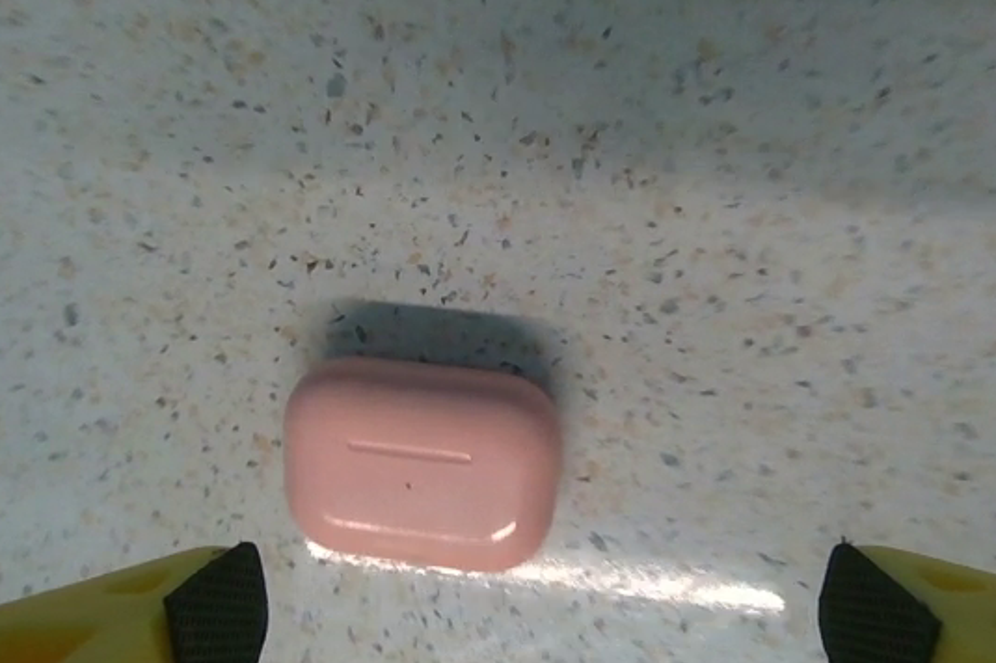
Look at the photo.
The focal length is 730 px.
Must the jaws be moved left so they line up with the shut pink case seen at <421, 462>?
Yep.
how far do I still have to push forward to be even with the shut pink case seen at <421, 462>
Give it in cm. Reply in plain English.
The along-axis distance from the fingertips to the shut pink case seen at <421, 462> works out to 5 centimeters.
